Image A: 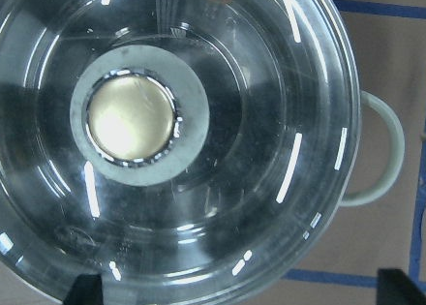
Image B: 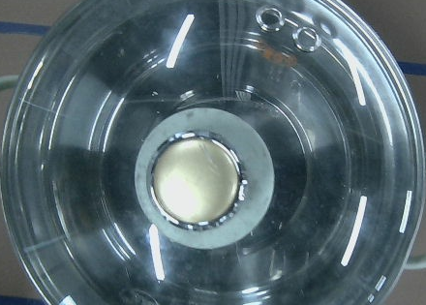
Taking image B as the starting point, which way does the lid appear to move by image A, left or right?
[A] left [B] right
A
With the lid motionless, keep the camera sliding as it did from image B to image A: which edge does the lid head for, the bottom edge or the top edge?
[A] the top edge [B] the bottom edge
A
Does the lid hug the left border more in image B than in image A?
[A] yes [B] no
B
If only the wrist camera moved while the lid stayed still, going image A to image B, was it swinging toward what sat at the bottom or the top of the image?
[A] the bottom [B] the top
B
